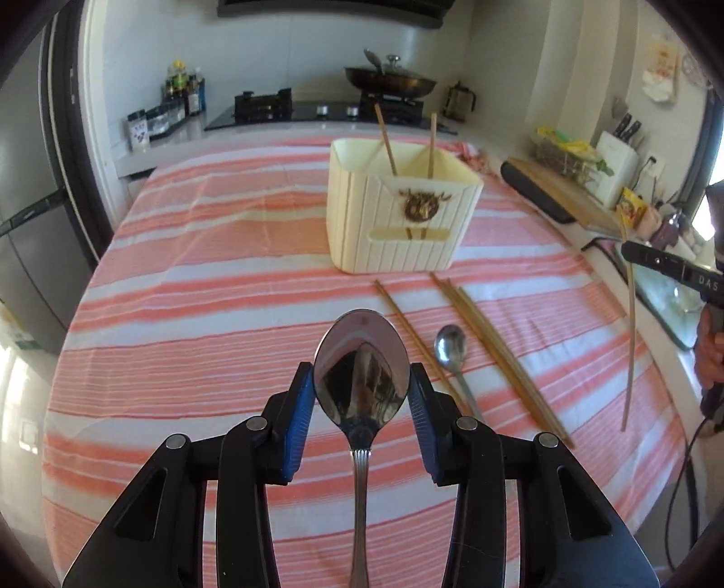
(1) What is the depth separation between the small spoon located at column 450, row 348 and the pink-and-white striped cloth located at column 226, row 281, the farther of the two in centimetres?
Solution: 3.9 centimeters
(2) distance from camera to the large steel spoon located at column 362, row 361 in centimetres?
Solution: 11.4 centimeters
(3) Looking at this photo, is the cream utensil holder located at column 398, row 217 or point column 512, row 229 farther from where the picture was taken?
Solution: Point column 512, row 229
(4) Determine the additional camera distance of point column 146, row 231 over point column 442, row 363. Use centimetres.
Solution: 9.1 centimeters
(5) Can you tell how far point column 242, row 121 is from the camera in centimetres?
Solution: 60.7 centimeters
